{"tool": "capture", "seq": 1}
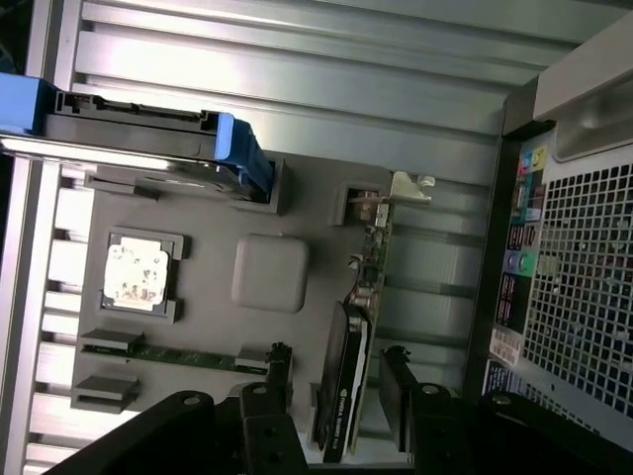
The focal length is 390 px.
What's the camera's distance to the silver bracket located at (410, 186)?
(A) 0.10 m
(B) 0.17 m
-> (B)
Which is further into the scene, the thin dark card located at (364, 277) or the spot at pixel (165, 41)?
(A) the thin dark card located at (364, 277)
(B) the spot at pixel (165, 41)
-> (B)
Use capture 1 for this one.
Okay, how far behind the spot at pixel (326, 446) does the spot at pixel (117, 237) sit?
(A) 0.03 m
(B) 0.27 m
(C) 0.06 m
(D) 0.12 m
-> (C)
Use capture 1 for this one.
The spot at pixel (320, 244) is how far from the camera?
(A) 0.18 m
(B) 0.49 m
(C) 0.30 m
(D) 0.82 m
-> (C)
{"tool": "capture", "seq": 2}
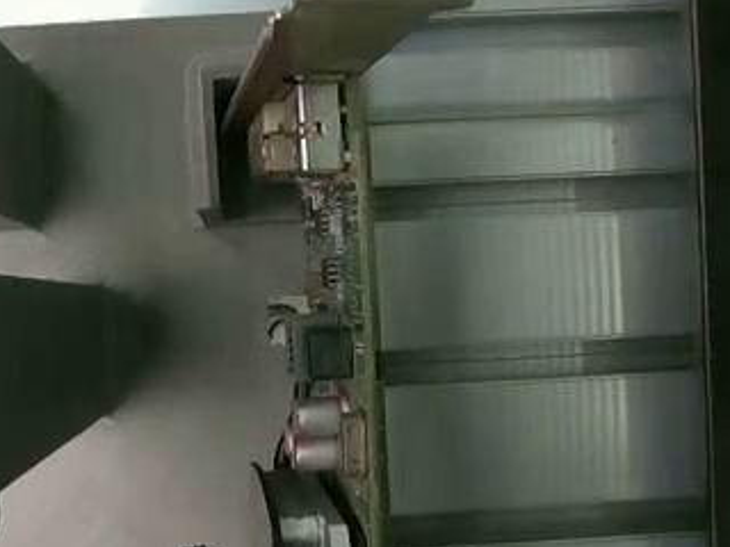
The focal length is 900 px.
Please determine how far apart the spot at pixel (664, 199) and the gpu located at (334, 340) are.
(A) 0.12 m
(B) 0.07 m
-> (A)
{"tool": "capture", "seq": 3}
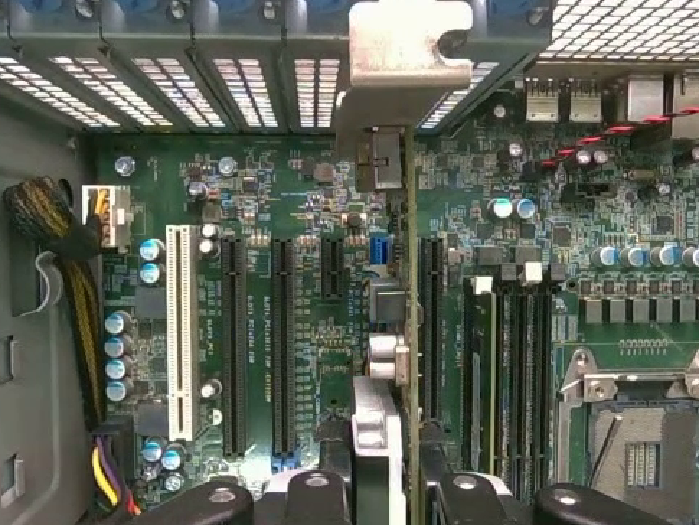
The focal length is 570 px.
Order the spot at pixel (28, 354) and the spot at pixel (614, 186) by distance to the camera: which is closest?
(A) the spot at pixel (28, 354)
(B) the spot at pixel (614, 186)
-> (A)
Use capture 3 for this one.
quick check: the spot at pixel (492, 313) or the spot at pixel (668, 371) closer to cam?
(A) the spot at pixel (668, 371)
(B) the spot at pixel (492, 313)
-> (B)
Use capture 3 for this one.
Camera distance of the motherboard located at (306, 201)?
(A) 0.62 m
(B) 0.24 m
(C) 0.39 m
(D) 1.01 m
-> (B)
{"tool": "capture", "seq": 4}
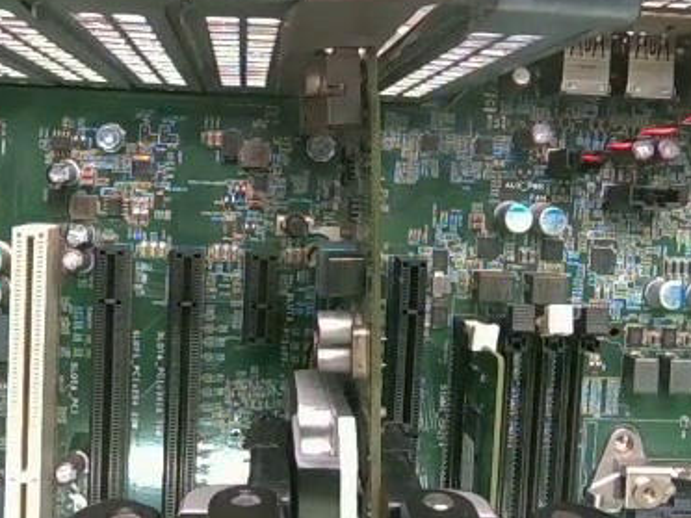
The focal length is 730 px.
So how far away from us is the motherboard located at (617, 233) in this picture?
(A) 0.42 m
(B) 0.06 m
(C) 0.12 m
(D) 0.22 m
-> (D)
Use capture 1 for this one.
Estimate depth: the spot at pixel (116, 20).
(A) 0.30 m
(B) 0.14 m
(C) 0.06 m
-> (A)
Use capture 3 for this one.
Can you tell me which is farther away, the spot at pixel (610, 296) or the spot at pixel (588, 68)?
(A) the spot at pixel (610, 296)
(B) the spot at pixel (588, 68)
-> (A)
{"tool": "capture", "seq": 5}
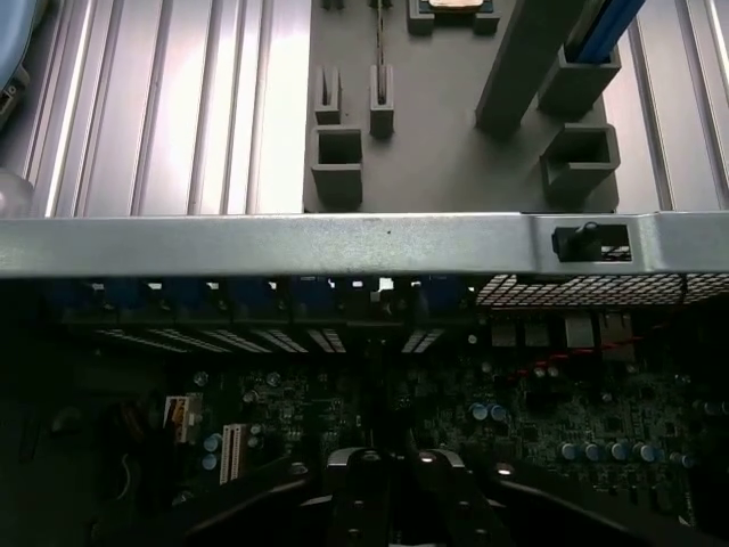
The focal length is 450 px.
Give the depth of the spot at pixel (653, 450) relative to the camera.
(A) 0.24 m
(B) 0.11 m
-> (A)
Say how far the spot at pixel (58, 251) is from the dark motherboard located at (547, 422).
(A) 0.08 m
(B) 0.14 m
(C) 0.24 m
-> (C)
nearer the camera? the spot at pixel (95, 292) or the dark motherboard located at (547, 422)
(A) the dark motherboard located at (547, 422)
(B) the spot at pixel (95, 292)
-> (B)
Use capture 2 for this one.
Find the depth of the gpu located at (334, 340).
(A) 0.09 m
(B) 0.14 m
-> (B)
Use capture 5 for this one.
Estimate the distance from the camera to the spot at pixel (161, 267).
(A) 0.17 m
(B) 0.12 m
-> (B)
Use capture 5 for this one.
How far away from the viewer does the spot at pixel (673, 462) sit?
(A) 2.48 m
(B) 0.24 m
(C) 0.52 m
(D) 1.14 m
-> (B)
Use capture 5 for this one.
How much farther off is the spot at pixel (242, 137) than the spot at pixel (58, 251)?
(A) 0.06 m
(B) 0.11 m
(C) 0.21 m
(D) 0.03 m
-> (C)
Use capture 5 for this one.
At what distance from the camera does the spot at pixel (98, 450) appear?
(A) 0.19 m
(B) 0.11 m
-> (A)
